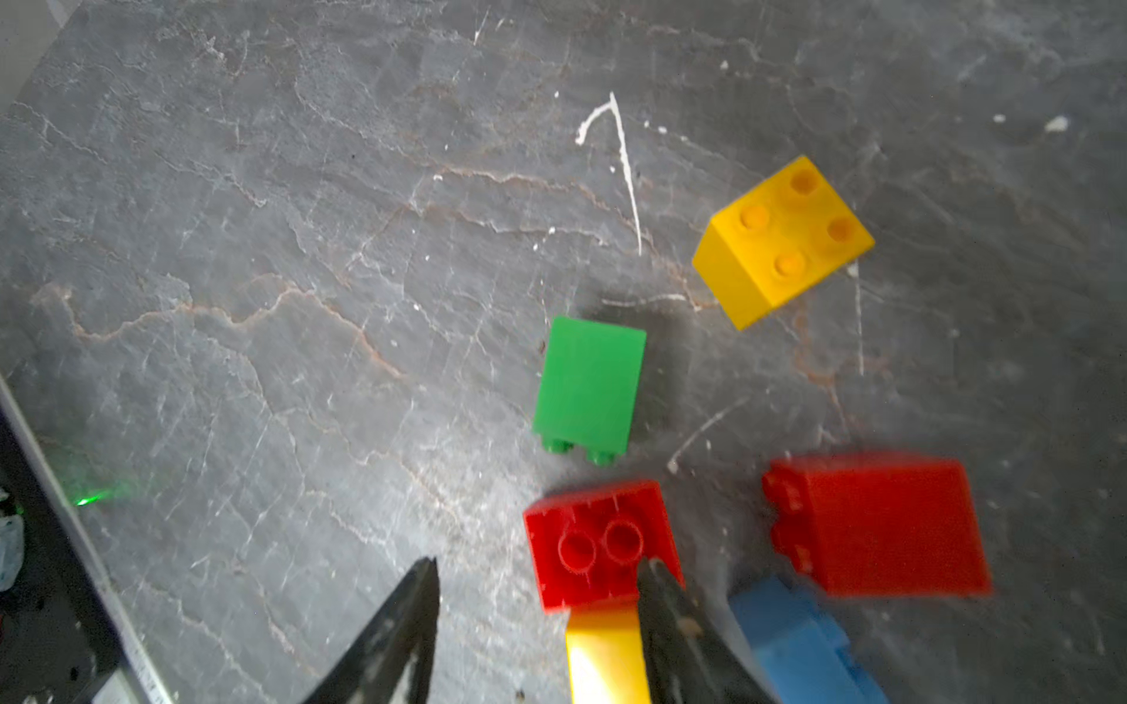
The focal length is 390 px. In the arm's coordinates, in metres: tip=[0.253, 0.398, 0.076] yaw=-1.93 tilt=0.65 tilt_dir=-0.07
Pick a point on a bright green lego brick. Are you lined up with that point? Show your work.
Bright green lego brick: at (592, 360)
Spot straight below the gripper: (570, 531)
Error right in the picture ~ 0.009 m
Error up in the picture ~ 0.053 m
Picture right, in the arm's axes = (cos(yaw), sin(yaw)) = (cos(-1.93), sin(-1.93)) = (-0.352, -0.936)
Picture up, in the arm's axes = (-sin(yaw), cos(yaw)) = (0.936, -0.352)
Move = error right * picture right + error up * picture up = 0.009 * (-0.352, -0.936) + 0.053 * (0.936, -0.352) = (0.046, -0.027) m
Target = tip + move = (0.253, 0.398) + (0.046, -0.027) = (0.299, 0.371) m
Length of the move = sqrt(0.046**2 + (-0.027)**2) = 0.053 m
Lined up (within 0.02 m)? 0.053 >= 0.02, so no
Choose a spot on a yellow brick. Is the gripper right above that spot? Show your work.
Yellow brick: at (788, 233)
Spot straight below the gripper: (570, 531)
Error right in the picture ~ 0.067 m
Error up in the picture ~ 0.086 m
Picture right, in the arm's axes = (cos(yaw), sin(yaw)) = (cos(-1.93), sin(-1.93)) = (-0.352, -0.936)
Picture up, in the arm's axes = (-sin(yaw), cos(yaw)) = (0.936, -0.352)
Move = error right * picture right + error up * picture up = 0.067 * (-0.352, -0.936) + 0.086 * (0.936, -0.352) = (0.057, -0.093) m
Target = tip + move = (0.253, 0.398) + (0.057, -0.093) = (0.310, 0.305) m
Length of the move = sqrt(0.057**2 + (-0.093)**2) = 0.109 m
Lined up (within 0.02 m)? 0.109 >= 0.02, so no
